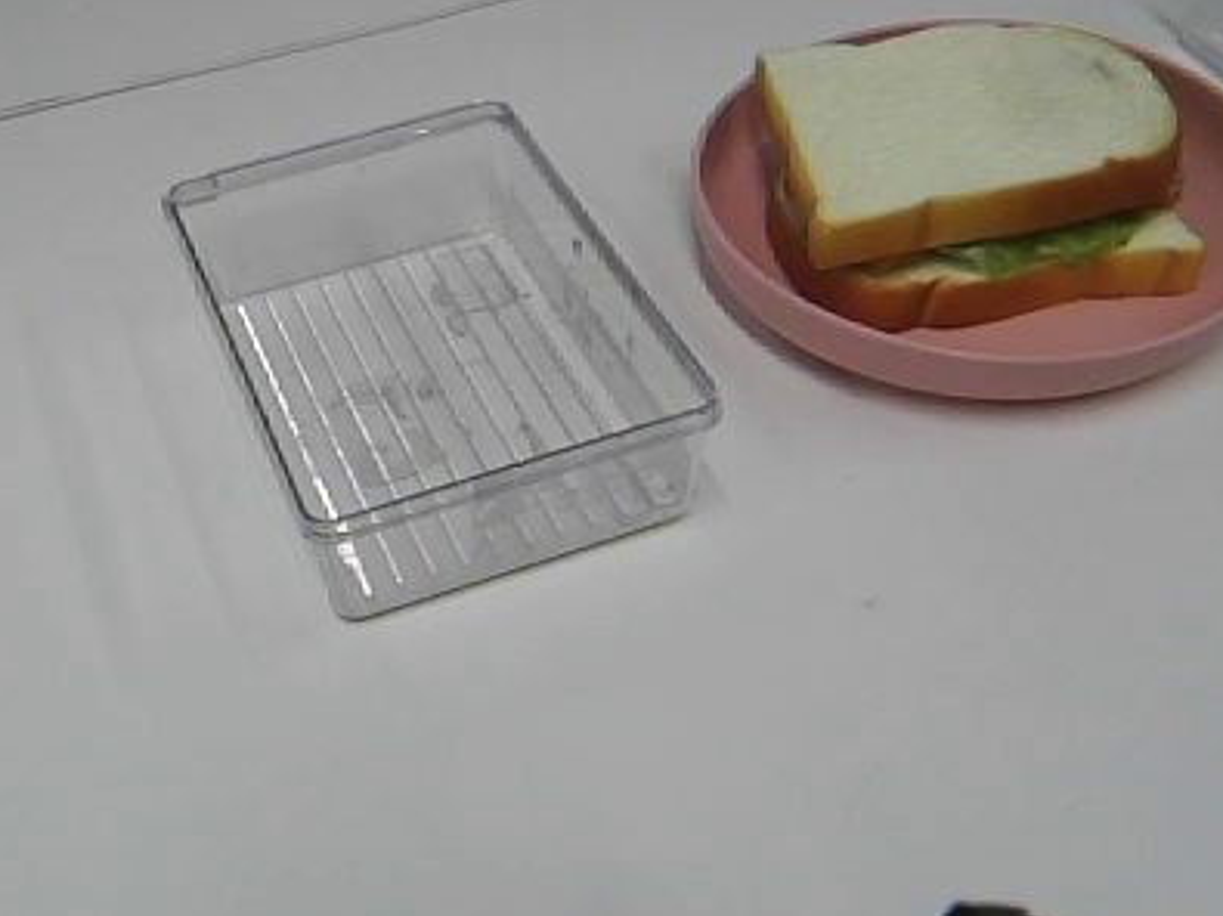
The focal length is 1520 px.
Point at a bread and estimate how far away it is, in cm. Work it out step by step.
Location: (930, 137)
Edge pixels: (789, 163), (1163, 89)
Apparent size = √((1163 - 789)² + (163 - 89)²) = 381 px
Physical size ≈ 13.6 cm
Depth = focal length × physical size / apparent size = 1520 × 13.6 / 381 = 54.3 cm
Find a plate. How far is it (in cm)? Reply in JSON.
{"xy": [1072, 348], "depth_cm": 52.8}
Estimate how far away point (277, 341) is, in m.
0.57
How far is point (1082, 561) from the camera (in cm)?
47.4
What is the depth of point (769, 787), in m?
0.42
